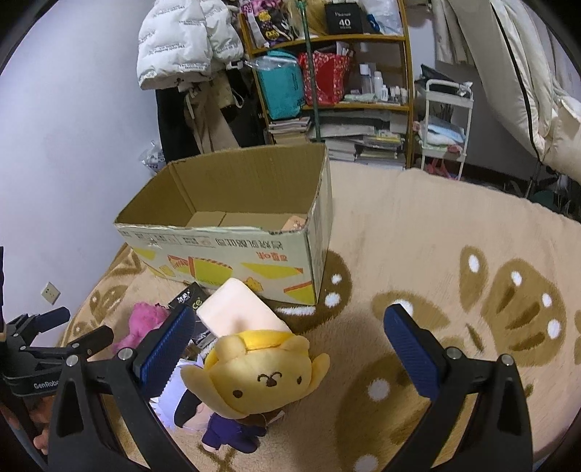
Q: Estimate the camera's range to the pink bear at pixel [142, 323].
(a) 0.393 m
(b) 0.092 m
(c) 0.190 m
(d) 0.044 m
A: c
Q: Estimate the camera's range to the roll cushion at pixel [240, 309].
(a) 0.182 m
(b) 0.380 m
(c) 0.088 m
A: a
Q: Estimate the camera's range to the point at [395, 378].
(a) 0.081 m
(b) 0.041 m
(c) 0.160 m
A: c
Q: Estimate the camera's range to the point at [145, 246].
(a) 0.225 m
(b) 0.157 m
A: a
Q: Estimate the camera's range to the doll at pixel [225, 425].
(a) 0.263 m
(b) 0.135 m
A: b
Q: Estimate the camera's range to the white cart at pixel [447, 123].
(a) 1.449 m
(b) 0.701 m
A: b
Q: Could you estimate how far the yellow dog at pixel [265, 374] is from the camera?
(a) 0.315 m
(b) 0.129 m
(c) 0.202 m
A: b
